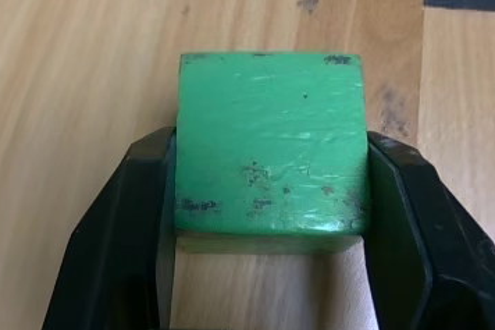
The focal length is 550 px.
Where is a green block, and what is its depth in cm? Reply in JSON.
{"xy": [270, 124], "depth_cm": 11.1}
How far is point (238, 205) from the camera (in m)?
0.10
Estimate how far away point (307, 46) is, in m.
0.16
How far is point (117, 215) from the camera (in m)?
0.09
